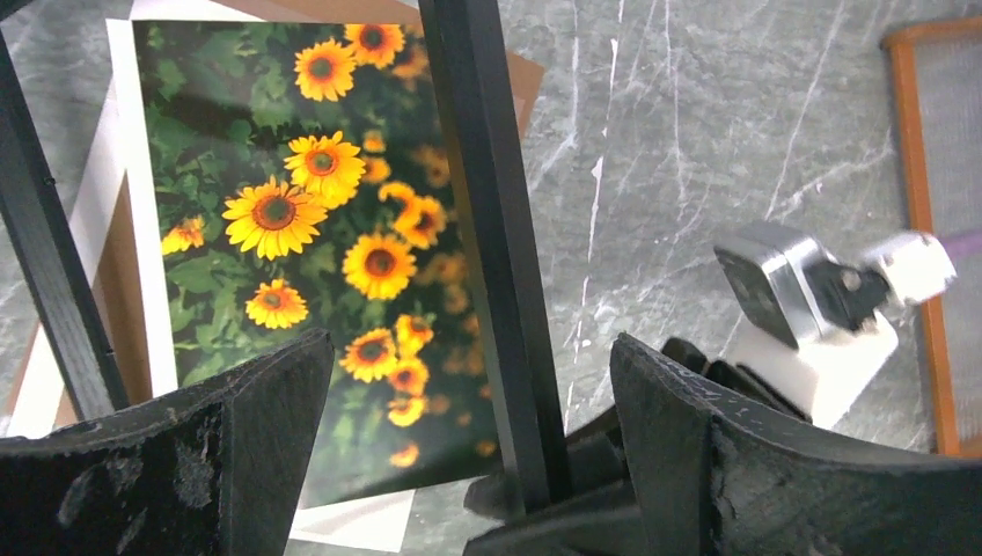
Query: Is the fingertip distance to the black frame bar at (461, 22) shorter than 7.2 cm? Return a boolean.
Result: False
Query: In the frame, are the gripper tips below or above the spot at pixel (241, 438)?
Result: Above
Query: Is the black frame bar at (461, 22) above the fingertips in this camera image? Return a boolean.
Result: True
